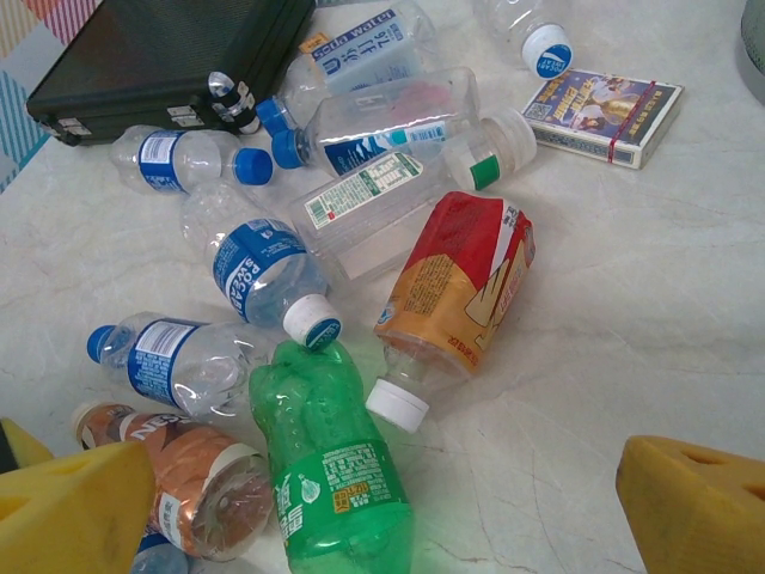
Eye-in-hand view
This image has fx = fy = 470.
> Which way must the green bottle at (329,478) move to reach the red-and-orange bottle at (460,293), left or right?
right
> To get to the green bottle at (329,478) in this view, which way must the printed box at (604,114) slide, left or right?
left
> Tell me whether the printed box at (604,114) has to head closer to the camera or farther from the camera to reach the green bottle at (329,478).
closer
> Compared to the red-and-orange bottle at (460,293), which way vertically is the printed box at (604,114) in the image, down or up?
up
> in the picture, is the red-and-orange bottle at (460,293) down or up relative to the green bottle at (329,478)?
up
